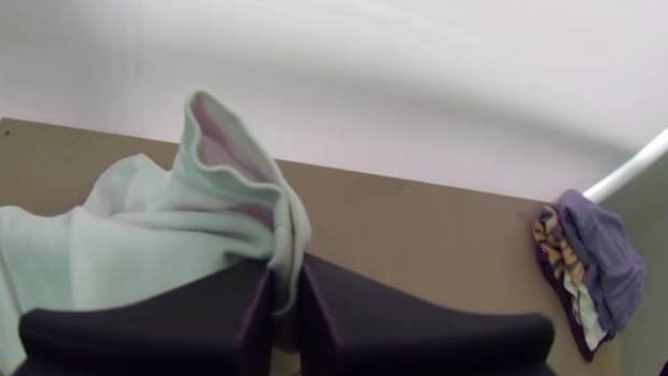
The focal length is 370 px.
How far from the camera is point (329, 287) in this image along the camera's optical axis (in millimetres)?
71

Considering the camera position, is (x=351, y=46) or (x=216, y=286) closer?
(x=216, y=286)

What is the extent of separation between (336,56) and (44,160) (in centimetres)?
40.6

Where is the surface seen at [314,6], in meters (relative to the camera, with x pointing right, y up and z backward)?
(-0.017, 0.198, -0.370)

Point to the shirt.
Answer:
(119, 244)

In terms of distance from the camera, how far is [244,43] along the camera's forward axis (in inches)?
15.65

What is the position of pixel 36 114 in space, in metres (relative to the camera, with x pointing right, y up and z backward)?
(-0.444, 0.106, -0.414)

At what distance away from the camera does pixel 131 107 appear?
1.472 feet

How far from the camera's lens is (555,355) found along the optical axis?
1.733 feet

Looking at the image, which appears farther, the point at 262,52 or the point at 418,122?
the point at 418,122

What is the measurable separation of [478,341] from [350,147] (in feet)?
1.840

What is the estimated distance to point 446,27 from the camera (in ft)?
1.351

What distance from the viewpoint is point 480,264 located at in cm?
55.9

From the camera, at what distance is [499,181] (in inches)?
29.69

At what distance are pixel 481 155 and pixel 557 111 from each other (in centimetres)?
17.5

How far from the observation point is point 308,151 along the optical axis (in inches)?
23.06

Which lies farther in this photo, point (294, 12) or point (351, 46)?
point (351, 46)

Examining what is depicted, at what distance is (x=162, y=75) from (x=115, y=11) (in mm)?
111
